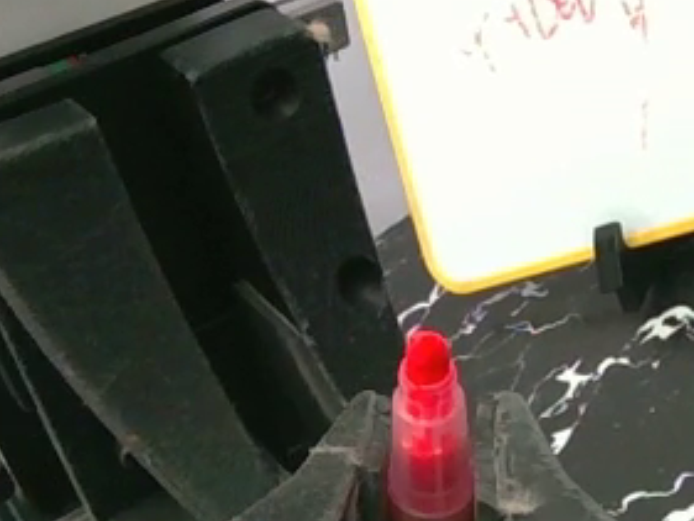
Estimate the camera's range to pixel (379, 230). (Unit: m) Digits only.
0.768
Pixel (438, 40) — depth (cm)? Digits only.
54.4
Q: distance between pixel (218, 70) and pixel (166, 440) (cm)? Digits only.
5.4
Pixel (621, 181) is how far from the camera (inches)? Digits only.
18.6
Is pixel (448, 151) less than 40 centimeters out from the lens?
no
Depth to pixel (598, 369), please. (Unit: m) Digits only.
0.473
